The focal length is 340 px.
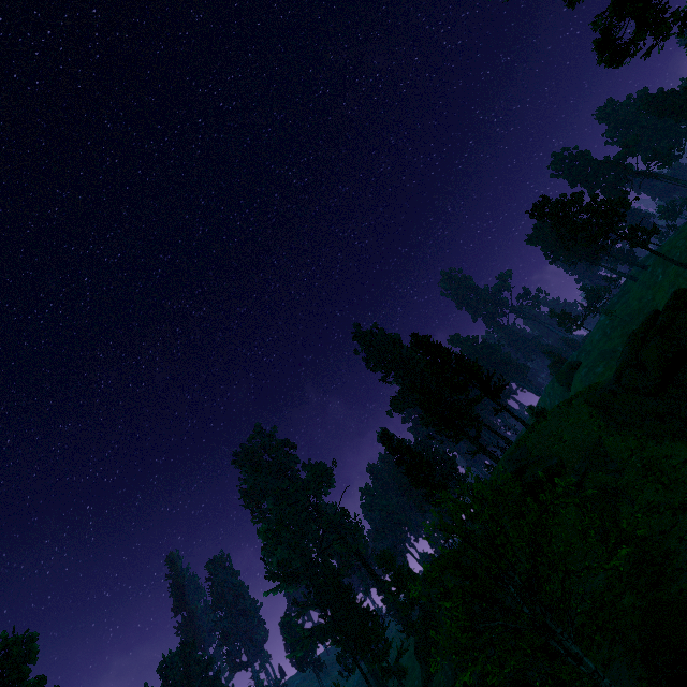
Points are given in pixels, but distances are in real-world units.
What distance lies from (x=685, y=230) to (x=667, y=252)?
735cm

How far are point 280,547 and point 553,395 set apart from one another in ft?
228

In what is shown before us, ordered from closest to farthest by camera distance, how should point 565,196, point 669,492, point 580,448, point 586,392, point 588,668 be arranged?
point 588,668, point 669,492, point 580,448, point 586,392, point 565,196

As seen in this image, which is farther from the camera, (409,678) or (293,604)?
(293,604)

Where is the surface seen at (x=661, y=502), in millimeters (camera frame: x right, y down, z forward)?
(18010, 9020, 19438)

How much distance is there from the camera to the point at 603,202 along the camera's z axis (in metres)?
48.2

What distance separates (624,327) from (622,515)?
54627mm

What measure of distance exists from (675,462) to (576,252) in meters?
68.6

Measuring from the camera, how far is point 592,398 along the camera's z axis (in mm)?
26578

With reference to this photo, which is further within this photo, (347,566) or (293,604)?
(293,604)

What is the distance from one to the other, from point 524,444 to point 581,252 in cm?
6622

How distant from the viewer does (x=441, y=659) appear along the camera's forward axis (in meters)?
33.8

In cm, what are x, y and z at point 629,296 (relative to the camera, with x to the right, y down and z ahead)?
(5710, -932, 6856)

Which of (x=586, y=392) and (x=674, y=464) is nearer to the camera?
(x=674, y=464)

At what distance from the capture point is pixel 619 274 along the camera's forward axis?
72.4 meters

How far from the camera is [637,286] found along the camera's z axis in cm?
6800

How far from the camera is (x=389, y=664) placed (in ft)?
184

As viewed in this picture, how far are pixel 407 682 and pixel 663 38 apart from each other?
97.1 meters

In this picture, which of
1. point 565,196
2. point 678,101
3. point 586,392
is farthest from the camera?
point 678,101

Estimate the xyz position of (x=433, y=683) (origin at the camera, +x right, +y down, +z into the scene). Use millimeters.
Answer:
(14449, 54769, 55375)

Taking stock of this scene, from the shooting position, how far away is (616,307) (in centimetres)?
7094

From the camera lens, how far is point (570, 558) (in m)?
23.7

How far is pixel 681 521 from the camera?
59.1ft
